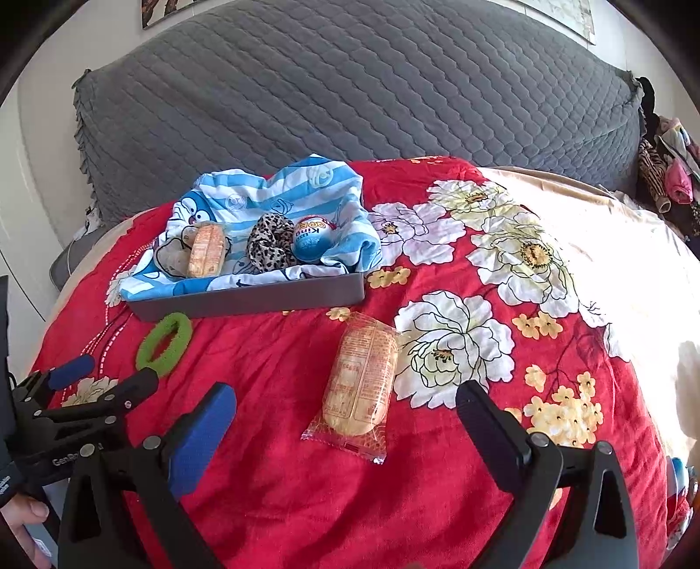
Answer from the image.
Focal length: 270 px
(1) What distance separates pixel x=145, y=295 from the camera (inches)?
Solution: roughly 10 inches
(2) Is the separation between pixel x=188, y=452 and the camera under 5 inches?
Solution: yes
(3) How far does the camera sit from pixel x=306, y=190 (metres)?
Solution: roughly 0.37 metres
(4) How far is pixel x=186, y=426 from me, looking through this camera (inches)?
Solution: roughly 3 inches
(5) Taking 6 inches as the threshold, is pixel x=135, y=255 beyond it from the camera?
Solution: yes
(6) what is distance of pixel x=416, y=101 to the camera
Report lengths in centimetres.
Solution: roughly 50 centimetres
